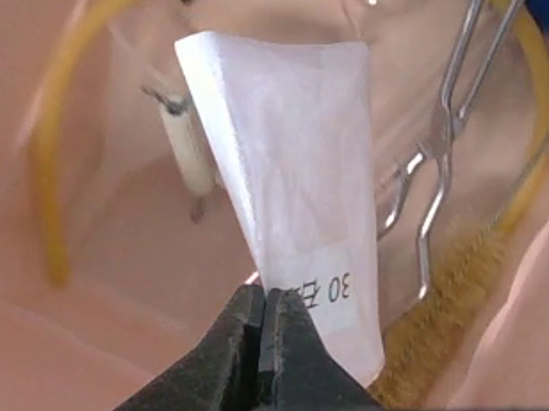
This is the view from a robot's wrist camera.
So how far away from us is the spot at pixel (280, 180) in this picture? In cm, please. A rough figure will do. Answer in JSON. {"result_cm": 16}
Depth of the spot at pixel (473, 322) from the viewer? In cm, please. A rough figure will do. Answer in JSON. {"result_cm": 27}
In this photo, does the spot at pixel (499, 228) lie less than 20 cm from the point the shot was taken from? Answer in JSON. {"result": false}
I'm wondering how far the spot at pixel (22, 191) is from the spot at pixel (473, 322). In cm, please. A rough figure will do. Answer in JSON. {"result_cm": 17}
